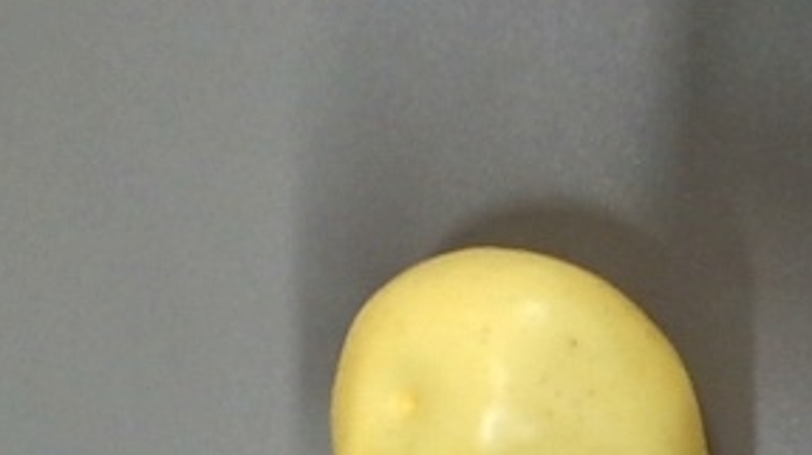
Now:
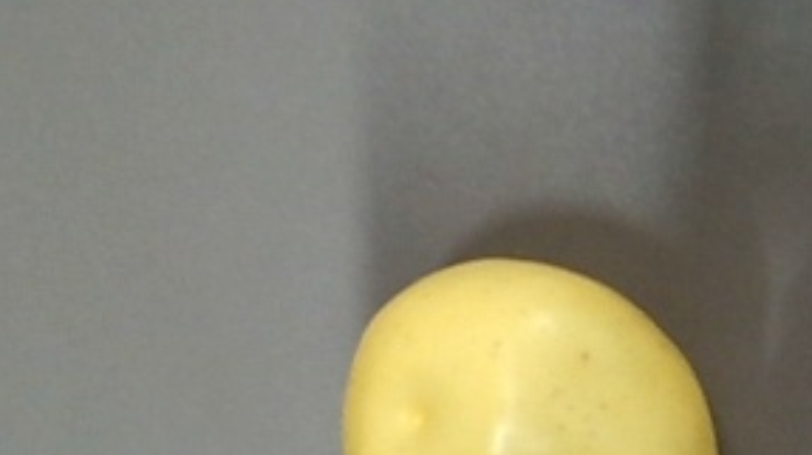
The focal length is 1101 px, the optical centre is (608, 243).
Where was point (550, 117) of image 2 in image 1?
[530, 112]
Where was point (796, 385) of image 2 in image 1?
[778, 382]
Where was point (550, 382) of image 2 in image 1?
[534, 378]
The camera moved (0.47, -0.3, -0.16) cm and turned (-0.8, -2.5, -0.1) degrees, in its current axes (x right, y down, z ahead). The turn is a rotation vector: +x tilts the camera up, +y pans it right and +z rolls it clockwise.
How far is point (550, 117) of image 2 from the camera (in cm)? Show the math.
Same point in image 1: (530, 112)
Lens distortion: small
With the camera's turn undone = (530, 112) rotated by (0.8, 2.5, 0.1) degrees = (578, 97)
Parallax in x = 578 − 550 = 28 px
Pixels from centre = 578 − 608 = -30 px
Depth = (focal length × move right − pixels from centre × move ahead) ÷ parallax = (1101 × 0.47 − (-30) × (-0.16)) ÷ 28 = (517.47 − 4.8) ÷ 28 = 512.67 ÷ 28 = 18.3 cm
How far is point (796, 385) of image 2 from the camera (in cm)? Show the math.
Same point in image 1: (778, 382)
Lens distortion: small
With the camera's turn undone = (778, 382) rotated by (0.8, 2.5, 0.1) degrees = (827, 368)
Parallax in x = 827 − 796 = 31 px
Pixels from centre = 827 − 608 = 219 px
Depth = (focal length × move right − pixels from centre × move ahead) ÷ parallax = (1101 × 0.47 − 219 × (-0.16)) ÷ 31 = (517.47 − (-35.04)) ÷ 31 = 552.51 ÷ 31 = 17.8 cm
